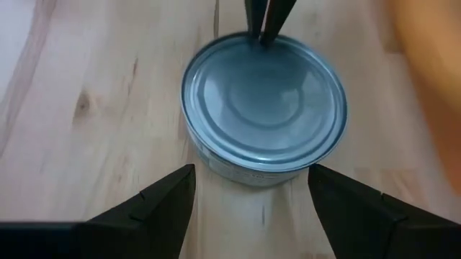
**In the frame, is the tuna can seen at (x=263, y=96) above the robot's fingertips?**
Yes.

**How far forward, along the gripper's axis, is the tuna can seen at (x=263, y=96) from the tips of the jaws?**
2.3 cm.

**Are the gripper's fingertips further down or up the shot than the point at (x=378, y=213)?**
Up.

